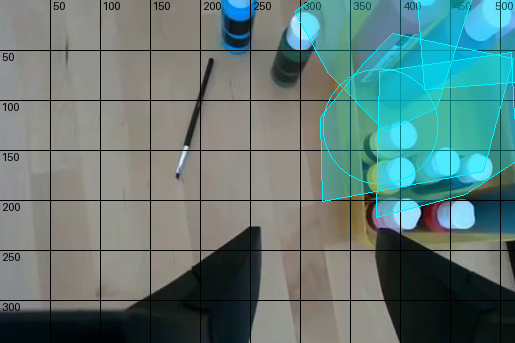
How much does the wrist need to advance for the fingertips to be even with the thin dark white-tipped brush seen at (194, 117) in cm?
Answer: 27.2
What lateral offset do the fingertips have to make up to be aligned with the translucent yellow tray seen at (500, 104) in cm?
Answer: right: 23.3
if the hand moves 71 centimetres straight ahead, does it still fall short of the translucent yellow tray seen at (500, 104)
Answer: No
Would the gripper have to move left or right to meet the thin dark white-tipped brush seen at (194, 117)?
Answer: left
